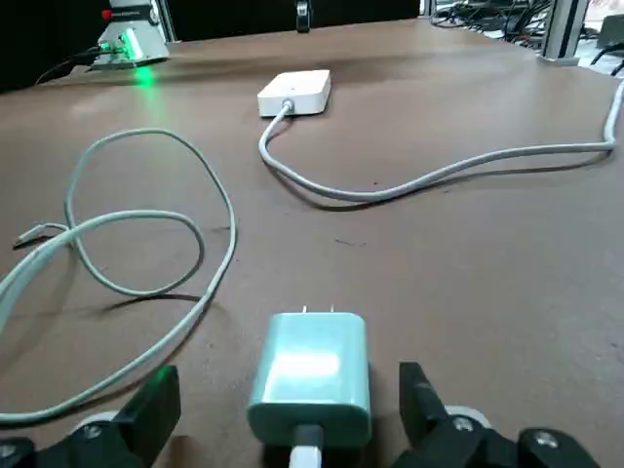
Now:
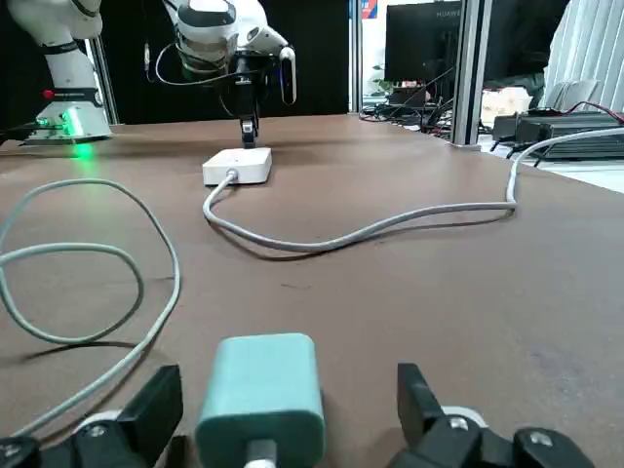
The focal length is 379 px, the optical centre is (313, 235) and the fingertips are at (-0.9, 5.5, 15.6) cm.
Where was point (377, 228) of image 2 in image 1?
[444, 174]
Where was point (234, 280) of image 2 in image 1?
[289, 233]
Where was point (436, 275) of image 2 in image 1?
[507, 235]
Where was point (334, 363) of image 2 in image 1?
[385, 334]
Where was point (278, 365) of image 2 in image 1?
[326, 349]
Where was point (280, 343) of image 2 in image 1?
[329, 325]
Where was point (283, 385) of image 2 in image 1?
[330, 374]
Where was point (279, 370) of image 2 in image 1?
[326, 356]
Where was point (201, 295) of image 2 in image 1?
[256, 250]
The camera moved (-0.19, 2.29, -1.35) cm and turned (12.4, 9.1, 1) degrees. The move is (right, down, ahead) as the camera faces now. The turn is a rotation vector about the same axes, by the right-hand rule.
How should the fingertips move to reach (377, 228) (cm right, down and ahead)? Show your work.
Same point in image 1: (444, 174)
Lens distortion: small
Corrected for the turn = (444, 174) rotated by (-12.4, -9.1, -1) degrees = (378, 256)
Parallax in y = 256 − 228 = 28 px
Pixels from centre = 256 − 235 = 21 px
Depth = (focal length × move down − pixels from centre × move ahead) / parallax = (379 × 2.29 − 21 × (-1.35)) / 28 = (867.91 − (-28.35)) / 28 = 896.26 / 28 = 32.0 cm
Right of the camera = (x − centre x) × depth / focal length = (377 − 313) × 32.0 / 379 = 5.4 cm
Down from the camera = (y − centre y) × depth / focal length = (228 − 235) × 32.0 / 379 = -0.6 cm
From the fingertips = (right, down, depth) − fingertips = (5.4, -0.6, 32.0) − (-0.9, 5.5, 15.6) = (6.3, -6.1, 16.4) cm
If I closed now, would that point be between the fingertips? no
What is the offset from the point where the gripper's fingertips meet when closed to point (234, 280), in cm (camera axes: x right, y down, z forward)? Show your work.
Same point in image 1: (289, 233)
Lens distortion: small
Corrected for the turn = (289, 233) rotated by (-12.4, -9.1, -1) degrees = (227, 318)
Parallax in y = 318 − 280 = 38 px
Pixels from centre = 318 − 235 = 83 px
Depth = (focal length × move down − pixels from centre × move ahead) / parallax = (379 × 2.29 − 83 × (-1.35)) / 38 = (867.91 − (-112.05)) / 38 = 979.96 / 38 = 25.8 cm
Right of the camera = (x − centre x) × depth / focal length = (234 − 313) × 25.8 / 379 = -5.4 cm
Down from the camera = (y − centre y) × depth / focal length = (280 − 235) × 25.8 / 379 = 3.1 cm
From the fingertips = (right, down, depth) − fingertips = (-5.4, 3.1, 25.8) − (-0.9, 5.5, 15.6) = (-4.5, -2.4, 10.2) cm
If I closed now, would that point be between the fingertips? no
